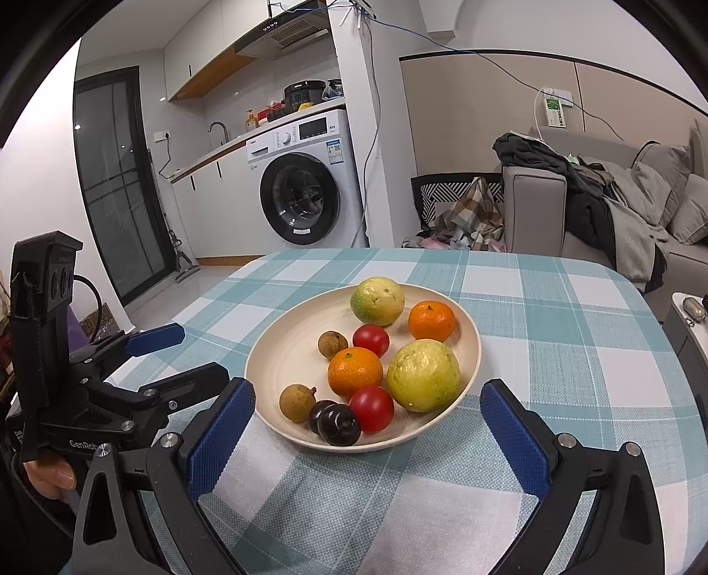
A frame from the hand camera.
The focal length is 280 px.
What's the distance from my viewpoint to the point at [155, 161]? Tell me briefly.

It's roughly 1.71 m from the lens.

Estimate depth: the point at [410, 122]. Tell me briefly.

1.39 m from the camera.

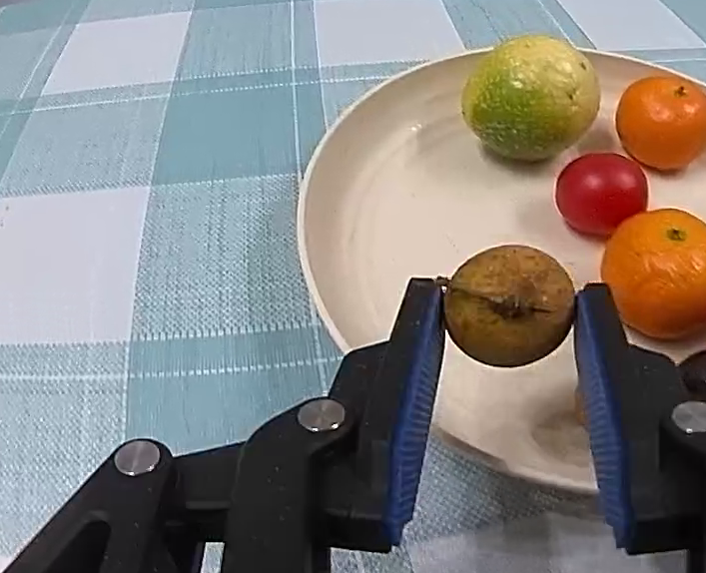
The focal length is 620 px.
What's the distance from my viewpoint to the point at [258, 73]? Tell me briefly.

It's roughly 0.28 m from the lens.

Estimate depth: the point at [101, 457]. Tell me briefly.

0.17 m from the camera.

